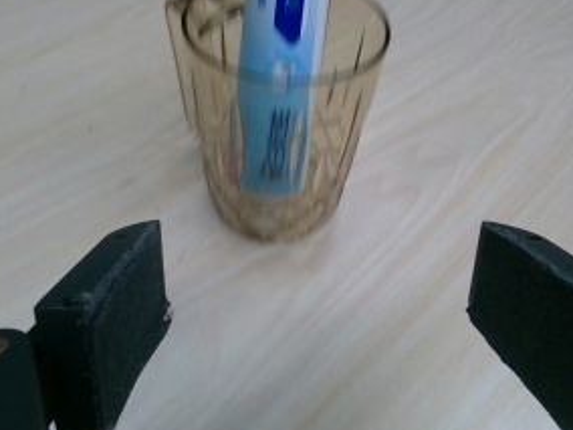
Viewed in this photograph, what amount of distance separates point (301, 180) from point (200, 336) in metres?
0.081

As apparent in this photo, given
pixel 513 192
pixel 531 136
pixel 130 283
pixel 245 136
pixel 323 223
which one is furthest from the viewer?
pixel 531 136

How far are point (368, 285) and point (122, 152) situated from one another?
0.517 feet

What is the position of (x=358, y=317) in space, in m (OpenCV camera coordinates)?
(0.033, 0.047, 0.202)

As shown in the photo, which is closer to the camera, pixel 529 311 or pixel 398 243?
pixel 529 311

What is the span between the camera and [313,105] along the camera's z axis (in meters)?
0.165

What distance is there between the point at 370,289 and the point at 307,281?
30 millimetres

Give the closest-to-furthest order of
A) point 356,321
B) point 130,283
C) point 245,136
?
point 130,283, point 245,136, point 356,321

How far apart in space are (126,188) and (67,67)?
0.122 meters

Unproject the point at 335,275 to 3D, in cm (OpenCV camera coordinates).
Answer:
(2.4, 2.9, 21.4)

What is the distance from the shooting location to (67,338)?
2.53 inches

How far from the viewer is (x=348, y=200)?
24.2 cm

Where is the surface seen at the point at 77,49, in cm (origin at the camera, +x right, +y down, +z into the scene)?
(-14.9, -11.8, 31.0)

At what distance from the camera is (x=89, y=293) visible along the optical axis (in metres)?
0.067

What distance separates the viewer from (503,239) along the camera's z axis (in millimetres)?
87

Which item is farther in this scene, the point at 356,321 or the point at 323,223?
the point at 323,223

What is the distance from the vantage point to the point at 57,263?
0.682ft

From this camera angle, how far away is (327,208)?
0.715ft

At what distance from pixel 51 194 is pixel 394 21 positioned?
287 millimetres

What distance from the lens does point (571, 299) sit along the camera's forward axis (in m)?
0.071

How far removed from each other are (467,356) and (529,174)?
128mm

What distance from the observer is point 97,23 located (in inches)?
13.02

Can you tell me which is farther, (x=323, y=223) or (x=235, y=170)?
(x=323, y=223)
